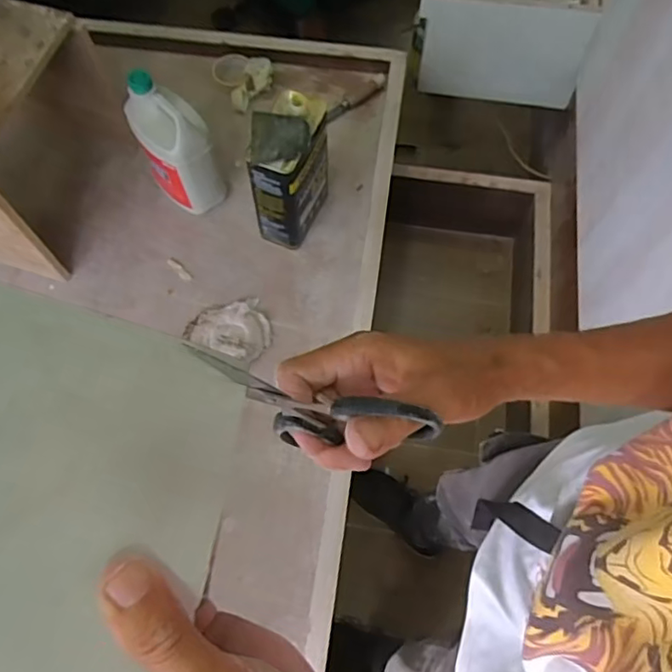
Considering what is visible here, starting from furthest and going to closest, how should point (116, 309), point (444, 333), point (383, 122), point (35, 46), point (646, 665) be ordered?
point (444, 333) → point (383, 122) → point (116, 309) → point (35, 46) → point (646, 665)

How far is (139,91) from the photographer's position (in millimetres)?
1045

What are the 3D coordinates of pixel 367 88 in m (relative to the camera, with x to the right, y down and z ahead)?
(0.070, -0.556, 1.305)

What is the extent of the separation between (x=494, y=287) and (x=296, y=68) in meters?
0.730

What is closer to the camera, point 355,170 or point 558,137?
point 355,170

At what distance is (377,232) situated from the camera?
1.136 m

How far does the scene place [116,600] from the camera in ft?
0.657

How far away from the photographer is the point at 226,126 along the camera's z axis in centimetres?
129.5

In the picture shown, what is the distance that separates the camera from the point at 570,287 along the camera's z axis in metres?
1.155

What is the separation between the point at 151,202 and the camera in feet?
3.968

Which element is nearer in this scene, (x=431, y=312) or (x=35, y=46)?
(x=35, y=46)

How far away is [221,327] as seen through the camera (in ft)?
3.599

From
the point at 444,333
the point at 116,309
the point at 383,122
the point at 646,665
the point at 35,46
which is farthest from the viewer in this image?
the point at 444,333

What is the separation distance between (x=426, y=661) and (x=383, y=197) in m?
0.829

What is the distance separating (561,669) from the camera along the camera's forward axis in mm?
378

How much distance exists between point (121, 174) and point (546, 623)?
1.203 m

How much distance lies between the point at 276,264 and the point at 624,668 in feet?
3.076

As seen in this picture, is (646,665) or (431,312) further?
(431,312)

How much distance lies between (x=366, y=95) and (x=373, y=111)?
1.58 inches

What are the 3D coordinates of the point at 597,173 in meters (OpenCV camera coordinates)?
(0.477, -0.295, 1.061)

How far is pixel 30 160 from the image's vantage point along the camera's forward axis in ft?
3.832

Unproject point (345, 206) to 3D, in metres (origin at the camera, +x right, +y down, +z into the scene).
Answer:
(0.020, -0.269, 1.209)

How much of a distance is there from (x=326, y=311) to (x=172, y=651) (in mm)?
933
